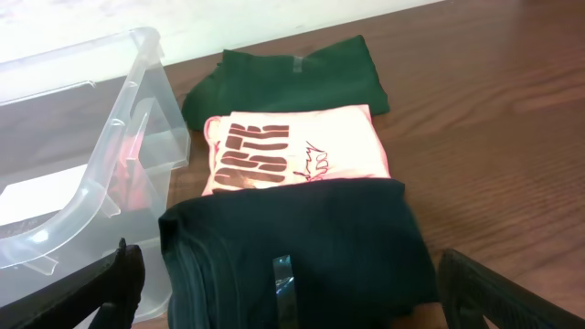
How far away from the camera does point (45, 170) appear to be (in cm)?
39.8

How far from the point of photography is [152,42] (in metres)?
0.291

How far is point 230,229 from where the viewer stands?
0.731ft

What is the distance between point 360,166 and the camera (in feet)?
0.881

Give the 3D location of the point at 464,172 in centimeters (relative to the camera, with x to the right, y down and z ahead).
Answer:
(16.6, 0.8, 28.0)

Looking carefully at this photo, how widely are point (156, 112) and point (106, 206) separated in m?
0.121

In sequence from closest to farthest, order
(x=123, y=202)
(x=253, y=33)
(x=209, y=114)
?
(x=123, y=202), (x=209, y=114), (x=253, y=33)

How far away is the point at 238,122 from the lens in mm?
329

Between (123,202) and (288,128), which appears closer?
(123,202)

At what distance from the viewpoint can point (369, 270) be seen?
0.192 meters

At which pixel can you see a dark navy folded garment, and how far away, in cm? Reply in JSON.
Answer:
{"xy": [302, 247], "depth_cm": 20.8}

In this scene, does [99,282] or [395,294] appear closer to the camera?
[99,282]

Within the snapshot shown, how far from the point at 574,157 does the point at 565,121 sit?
0.178 feet

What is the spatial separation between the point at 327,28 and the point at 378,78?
21.1 centimetres

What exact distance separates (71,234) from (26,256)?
0.022m

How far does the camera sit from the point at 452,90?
1.210 ft

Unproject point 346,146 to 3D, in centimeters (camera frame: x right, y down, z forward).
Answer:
(5.5, -1.6, 28.9)

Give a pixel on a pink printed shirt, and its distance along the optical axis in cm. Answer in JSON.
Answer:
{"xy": [292, 150], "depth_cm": 29.8}

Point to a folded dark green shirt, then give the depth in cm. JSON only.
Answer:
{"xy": [292, 82], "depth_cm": 40.9}

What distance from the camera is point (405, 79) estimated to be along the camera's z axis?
0.404 meters
